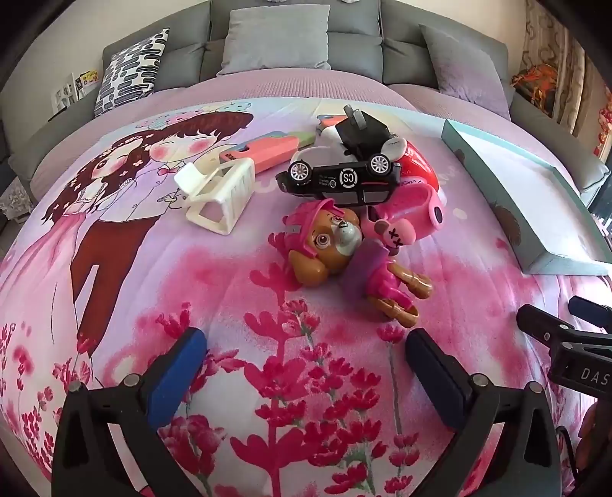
The spot at pixel (257, 457) has a depth from the camera of 7.0 centimetres.
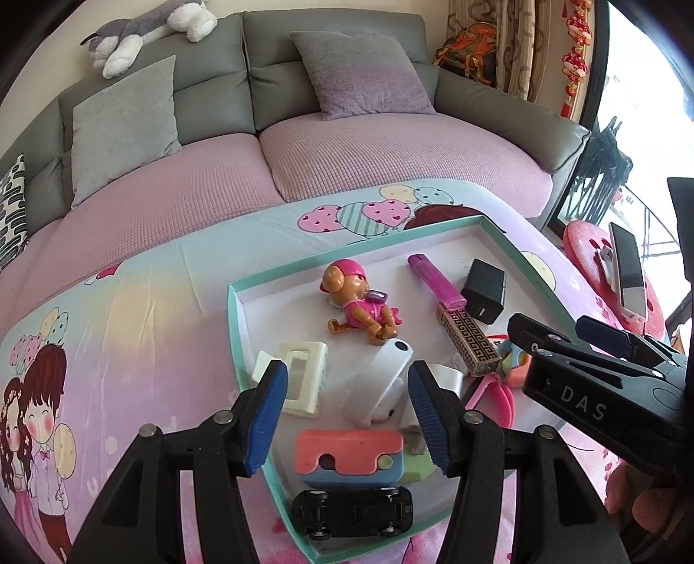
The spot at pixel (417, 277) has a depth from the camera of 25.6 centimetres.
